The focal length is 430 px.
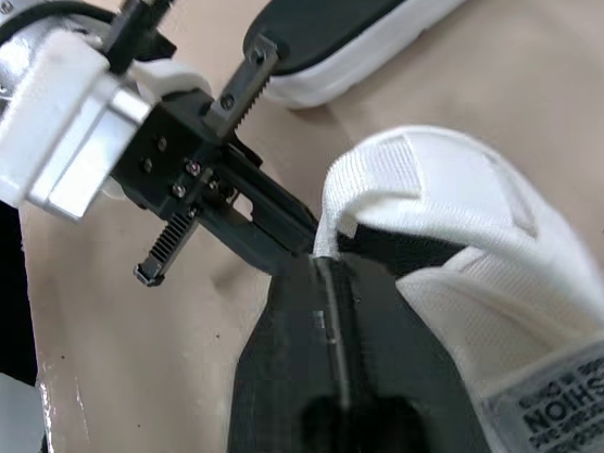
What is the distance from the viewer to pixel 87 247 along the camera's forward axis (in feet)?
0.914

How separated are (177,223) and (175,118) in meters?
0.052

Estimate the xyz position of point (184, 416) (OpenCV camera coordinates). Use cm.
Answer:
(-5.9, 9.4, 20.8)

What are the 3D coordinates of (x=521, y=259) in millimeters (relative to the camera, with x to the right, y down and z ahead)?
(45, 7, 88)

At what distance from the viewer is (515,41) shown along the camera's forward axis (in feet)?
0.680

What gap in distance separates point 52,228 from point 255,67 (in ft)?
0.734

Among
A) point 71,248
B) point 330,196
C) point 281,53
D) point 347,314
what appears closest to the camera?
point 347,314

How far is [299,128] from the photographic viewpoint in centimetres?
24.2

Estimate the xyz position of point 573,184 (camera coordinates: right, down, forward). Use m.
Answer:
(0.110, -0.017, 0.173)

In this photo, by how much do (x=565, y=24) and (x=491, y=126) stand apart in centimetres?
6.1

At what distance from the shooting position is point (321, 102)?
230 millimetres

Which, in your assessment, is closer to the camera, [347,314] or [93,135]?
[347,314]

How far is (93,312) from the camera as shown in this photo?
0.256 metres

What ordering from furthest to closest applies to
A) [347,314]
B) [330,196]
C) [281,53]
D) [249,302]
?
[249,302], [281,53], [330,196], [347,314]

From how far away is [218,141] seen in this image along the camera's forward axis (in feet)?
0.514

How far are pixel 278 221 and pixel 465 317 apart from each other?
0.076 metres

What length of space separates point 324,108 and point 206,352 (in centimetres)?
14.7

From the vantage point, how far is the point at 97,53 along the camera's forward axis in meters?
0.105

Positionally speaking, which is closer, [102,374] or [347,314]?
[347,314]

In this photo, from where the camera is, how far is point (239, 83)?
16.0 centimetres

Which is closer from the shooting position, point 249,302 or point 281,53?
point 281,53

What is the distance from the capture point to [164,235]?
0.191m

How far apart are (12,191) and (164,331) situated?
140 mm
